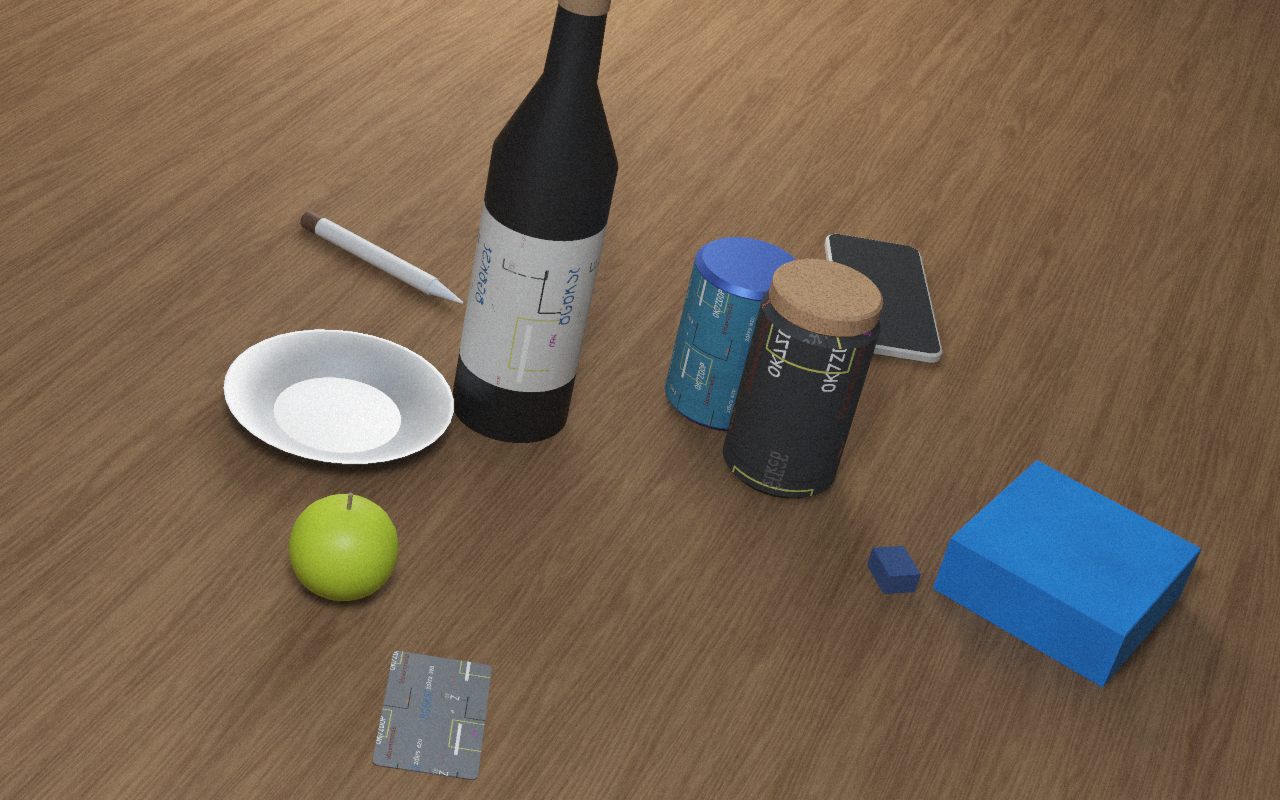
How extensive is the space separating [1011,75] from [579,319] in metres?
0.817

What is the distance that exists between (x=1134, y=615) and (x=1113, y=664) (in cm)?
3.1

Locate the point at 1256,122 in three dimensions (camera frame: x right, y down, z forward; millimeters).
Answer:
(597, -269, 1884)

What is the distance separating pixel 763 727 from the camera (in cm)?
106.2

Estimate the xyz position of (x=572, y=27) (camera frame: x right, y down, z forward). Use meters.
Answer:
(-0.038, -0.210, 1.097)

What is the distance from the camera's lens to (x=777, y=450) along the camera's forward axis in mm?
1211

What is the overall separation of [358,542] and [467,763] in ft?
0.449

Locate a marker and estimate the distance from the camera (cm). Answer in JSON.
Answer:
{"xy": [376, 256], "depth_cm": 136.4}

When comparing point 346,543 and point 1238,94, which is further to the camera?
point 1238,94

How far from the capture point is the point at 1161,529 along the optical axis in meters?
1.215

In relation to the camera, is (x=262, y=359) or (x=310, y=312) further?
(x=310, y=312)

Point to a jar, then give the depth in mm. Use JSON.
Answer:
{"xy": [803, 378], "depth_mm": 1179}

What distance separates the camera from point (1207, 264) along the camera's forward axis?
1617 millimetres

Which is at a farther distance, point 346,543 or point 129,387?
point 129,387

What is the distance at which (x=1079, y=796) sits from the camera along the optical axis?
106.4 centimetres

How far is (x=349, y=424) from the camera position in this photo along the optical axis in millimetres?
1209

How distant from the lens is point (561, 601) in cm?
111.6

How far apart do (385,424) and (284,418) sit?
62 millimetres

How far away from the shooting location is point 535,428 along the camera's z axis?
48.45 inches
